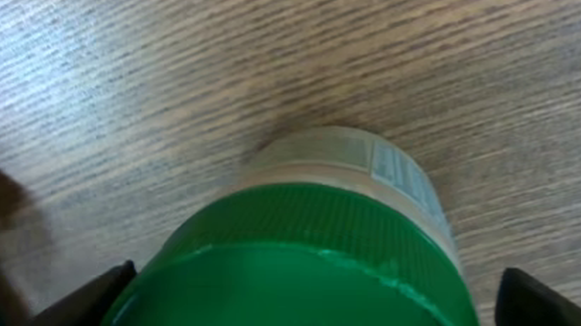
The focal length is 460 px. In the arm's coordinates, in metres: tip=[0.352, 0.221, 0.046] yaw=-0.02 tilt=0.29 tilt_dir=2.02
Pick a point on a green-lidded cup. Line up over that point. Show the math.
Green-lidded cup: pixel (301, 284)
Where the gripper would land: (341, 199)
Error right in the image ≈ 0.002 m
Error up in the image ≈ 0.018 m (measured parallel to the ground, though from here the point appears below the landing spot)
Image right, in the arm's axes = (cos(yaw), sin(yaw)) = (cos(-0.02), sin(-0.02)) = (1.000, -0.020)
Image up, in the arm's axes = (-sin(yaw), cos(yaw)) = (0.020, 1.000)
Move = error right × image right + error up × image up = 0.002 × (1.000, -0.020) + 0.018 × (0.020, 1.000) = (0.002, 0.018) m
Goal = tip + move = (0.352, 0.221) + (0.002, 0.018) = (0.354, 0.239) m
Length of the move = √(0.002² + 0.018²) = 0.018 m
Lined up to begin with (within 0.02 m)? 0.018 < 0.02, so yes
